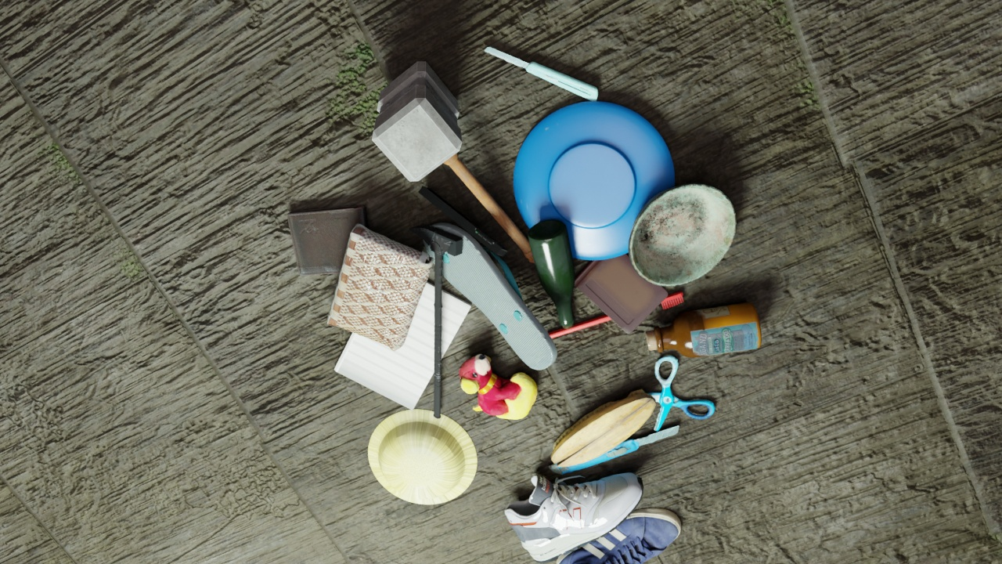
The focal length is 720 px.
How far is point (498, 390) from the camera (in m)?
1.08
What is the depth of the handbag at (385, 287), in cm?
105.8
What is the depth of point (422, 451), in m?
1.17
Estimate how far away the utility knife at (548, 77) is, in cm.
96.8
